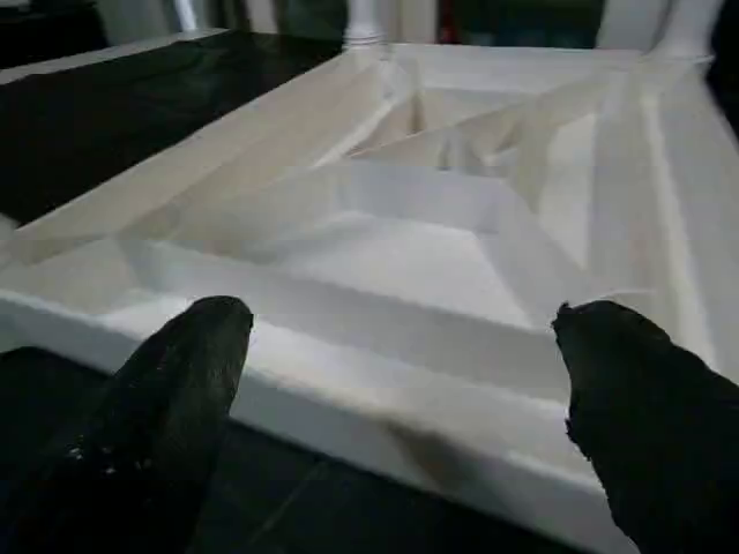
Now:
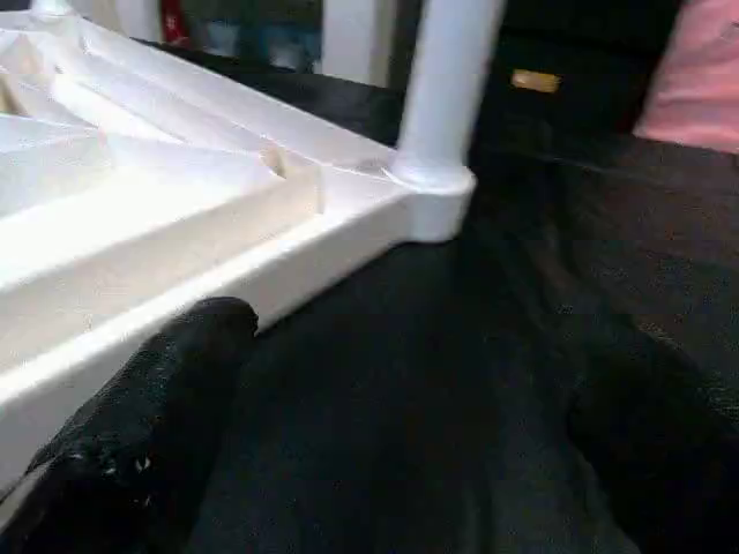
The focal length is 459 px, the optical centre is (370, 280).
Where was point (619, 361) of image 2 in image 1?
on the gripper
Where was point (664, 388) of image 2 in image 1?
on the gripper
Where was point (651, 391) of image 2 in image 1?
on the gripper
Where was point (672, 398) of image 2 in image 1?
on the gripper
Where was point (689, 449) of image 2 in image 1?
on the gripper
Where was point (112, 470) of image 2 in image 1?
on the gripper
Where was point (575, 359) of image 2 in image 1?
out of view
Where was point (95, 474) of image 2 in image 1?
on the gripper
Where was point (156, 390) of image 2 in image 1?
on the gripper
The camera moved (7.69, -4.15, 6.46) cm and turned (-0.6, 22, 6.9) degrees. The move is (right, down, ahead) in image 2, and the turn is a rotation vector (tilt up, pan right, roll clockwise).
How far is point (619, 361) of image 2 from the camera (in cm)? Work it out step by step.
Match in image 1: it moves with the camera, so can't triangulate
Depth by eye: about 7.7 cm
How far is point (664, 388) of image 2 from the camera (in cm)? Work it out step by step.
Match in image 1: it moves with the camera, so can't triangulate
Depth by eye: about 6.9 cm
